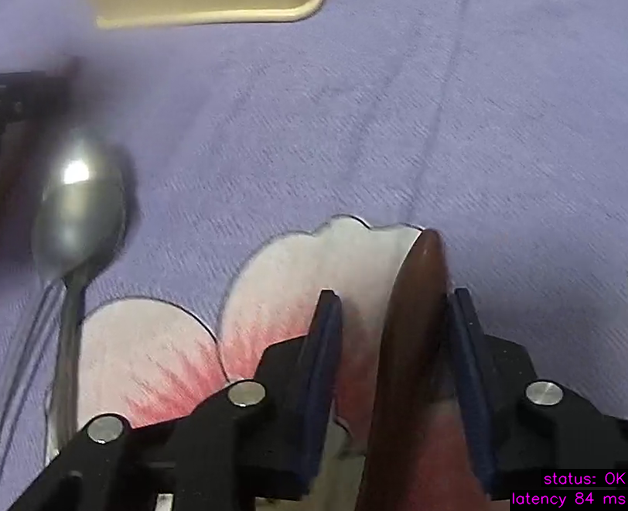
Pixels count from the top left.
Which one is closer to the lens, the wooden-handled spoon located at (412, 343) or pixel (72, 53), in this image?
wooden-handled spoon located at (412, 343)
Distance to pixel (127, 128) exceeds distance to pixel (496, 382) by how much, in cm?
10.0
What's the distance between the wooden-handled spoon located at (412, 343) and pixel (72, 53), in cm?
22.9
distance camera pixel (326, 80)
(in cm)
17.9
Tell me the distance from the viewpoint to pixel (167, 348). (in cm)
13.7
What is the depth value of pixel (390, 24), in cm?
19.0
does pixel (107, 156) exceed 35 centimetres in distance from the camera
no
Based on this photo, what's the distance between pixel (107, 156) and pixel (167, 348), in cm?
7.2
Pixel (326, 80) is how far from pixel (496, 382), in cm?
13.7
